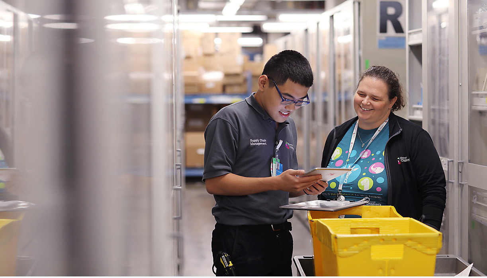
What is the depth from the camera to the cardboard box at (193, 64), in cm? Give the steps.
Edge pixels: (182, 63), (202, 64)
True size across the view ≈ 38.5 cm
Apparent size = √((202 − 182)² + (64 − 63)²) = 20 px
Focal length ≈ 420 px
Distance from the camera = focal length × true size ÷ apparent size = 420 × 38.5 ÷ 20 = 808.5 cm
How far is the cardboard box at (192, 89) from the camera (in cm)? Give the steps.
Edge pixels: (184, 88), (199, 88)
True size across the view ≈ 30.2 cm
Apparent size = 199 − 184 = 15 px
Distance from the camera = focal length × true size ÷ apparent size = 420 × 30.2 ÷ 15 = 845.6 cm
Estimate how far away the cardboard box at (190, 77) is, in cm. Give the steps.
Edge pixels: (183, 77), (198, 77)
True size across the view ≈ 30.8 cm
Apparent size = 198 − 183 = 15 px
Distance from the camera = focal length × true size ÷ apparent size = 420 × 30.8 ÷ 15 = 862.4 cm
